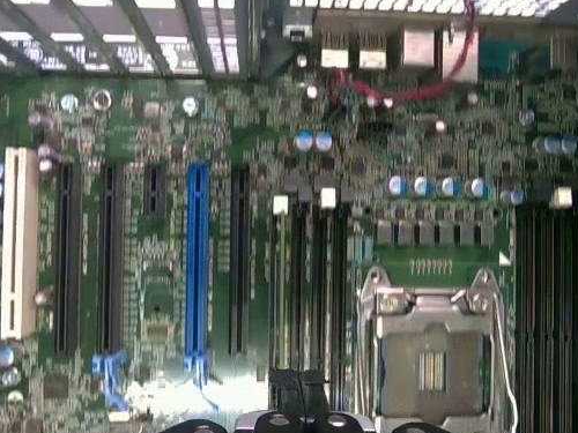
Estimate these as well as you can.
So is the spot at pixel column 81, row 308 further from the camera than 0.3 m, would you say?
Answer: No
Is the empty processor socket at column 429, row 367 nearer than 0.34 m to the camera or not?
Answer: Yes
What's the distance between the spot at pixel column 471, row 383 and the empty processor socket at column 429, row 367? Use metres.
Answer: 0.023 m
Estimate how far from the lens the spot at pixel column 225, row 132 is. Use metres.
Answer: 0.223 m
Identify the one closer to the camera: the spot at pixel column 176, row 9 or the spot at pixel column 256, row 58.
Answer: The spot at pixel column 176, row 9
